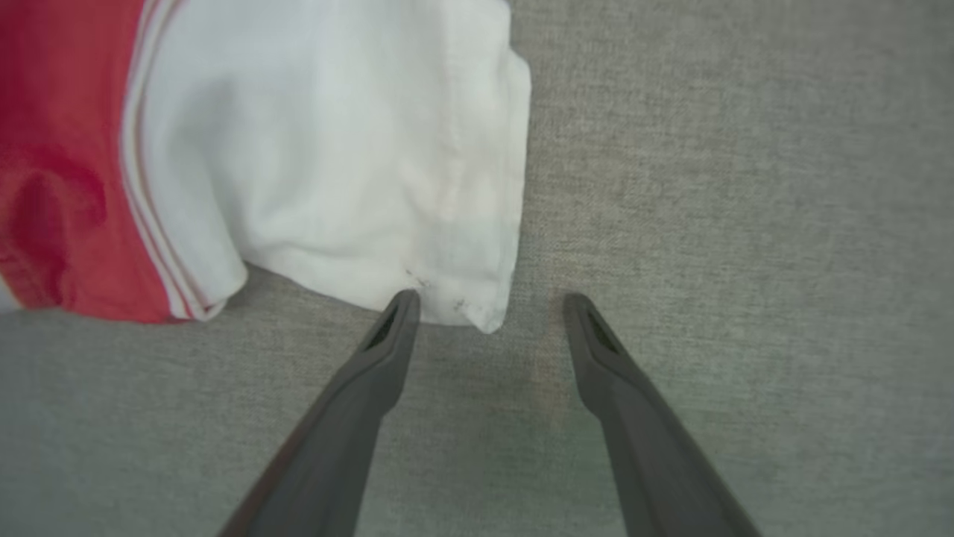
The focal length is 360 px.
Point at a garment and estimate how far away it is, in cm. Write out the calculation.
Position in the image: (323, 129)
Edge pixels: (116, 149), (523, 167)
Size in the image = √((523 - 116)² + (167 - 149)²) = 407 px
Actual size ≈ 9.6 cm
Depth = focal length · actual size / size in the image = 360 · 9.6 / 407 = 8.5 cm
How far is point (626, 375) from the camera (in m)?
0.077
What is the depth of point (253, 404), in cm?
10.4
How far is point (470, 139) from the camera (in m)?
0.080
